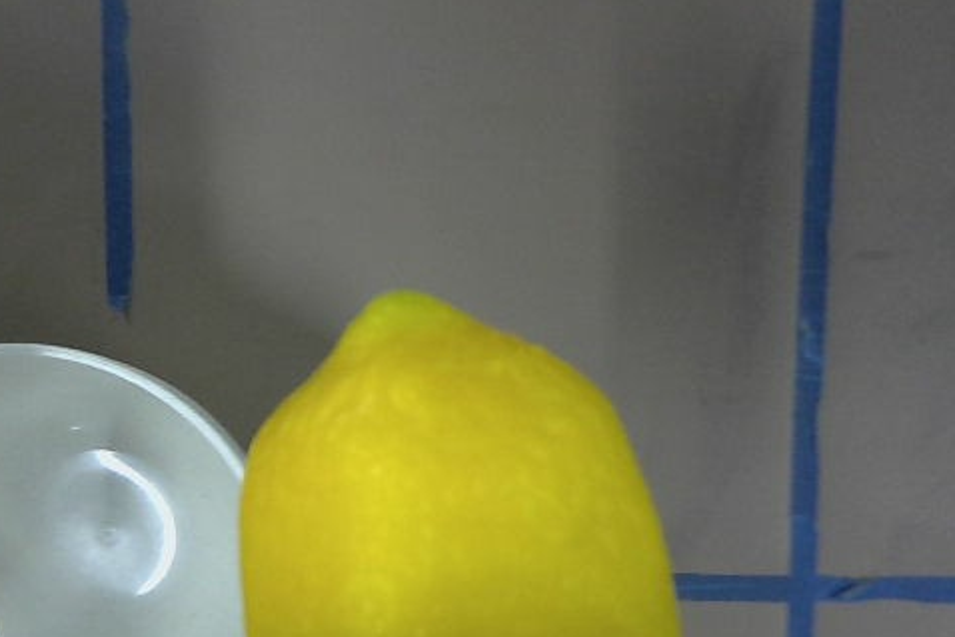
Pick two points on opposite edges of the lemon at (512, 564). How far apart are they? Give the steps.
Real span ~ 6.8 cm
Opposite edges: (242, 564), (668, 564)
Span in pixels = 668 - 242 = 426 px
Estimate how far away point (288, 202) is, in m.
0.33
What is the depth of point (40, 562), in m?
0.34
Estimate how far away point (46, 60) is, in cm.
32.5
